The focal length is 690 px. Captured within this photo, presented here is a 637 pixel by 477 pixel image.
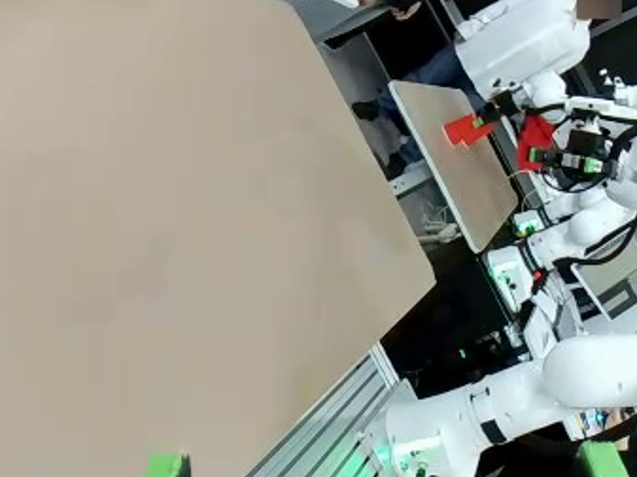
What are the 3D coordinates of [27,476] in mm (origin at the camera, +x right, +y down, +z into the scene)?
(-189, 148, 395)

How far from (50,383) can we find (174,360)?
0.14 metres

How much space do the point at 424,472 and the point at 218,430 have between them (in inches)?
22.95

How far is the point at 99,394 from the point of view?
1.574ft

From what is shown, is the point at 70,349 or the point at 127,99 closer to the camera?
the point at 70,349

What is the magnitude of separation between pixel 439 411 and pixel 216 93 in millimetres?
595

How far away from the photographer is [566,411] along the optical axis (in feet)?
3.16

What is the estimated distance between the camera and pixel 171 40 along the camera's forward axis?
80.0 centimetres

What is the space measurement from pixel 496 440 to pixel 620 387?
0.23 metres

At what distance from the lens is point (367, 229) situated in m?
1.07

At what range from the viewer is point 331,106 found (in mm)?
1184

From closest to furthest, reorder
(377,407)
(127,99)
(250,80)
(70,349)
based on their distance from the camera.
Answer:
(70,349), (127,99), (250,80), (377,407)

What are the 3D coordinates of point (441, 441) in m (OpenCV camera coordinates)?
(0.190, 0.319, 1.032)

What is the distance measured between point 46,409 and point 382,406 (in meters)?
0.78

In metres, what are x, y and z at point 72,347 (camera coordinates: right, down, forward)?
(-0.182, 0.078, 0.480)

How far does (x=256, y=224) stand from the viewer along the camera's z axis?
2.572ft

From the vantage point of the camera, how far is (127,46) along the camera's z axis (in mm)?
716

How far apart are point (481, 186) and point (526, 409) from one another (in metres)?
1.43

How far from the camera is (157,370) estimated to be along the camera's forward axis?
54.5cm

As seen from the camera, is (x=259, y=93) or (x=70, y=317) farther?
(x=259, y=93)

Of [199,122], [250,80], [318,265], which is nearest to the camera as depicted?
[199,122]

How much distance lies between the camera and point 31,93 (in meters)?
0.56

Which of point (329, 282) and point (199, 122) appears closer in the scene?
point (199, 122)
